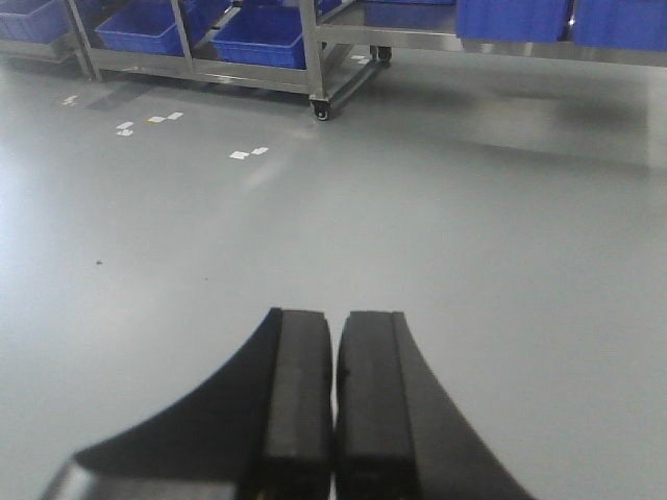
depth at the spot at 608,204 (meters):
1.54
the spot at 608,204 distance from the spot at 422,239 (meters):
0.57
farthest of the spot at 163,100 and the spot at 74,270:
spot at 163,100
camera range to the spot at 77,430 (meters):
1.08
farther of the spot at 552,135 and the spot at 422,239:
spot at 552,135
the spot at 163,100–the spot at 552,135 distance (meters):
1.71
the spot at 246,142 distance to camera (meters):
2.06
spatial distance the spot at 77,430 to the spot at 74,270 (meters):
0.55
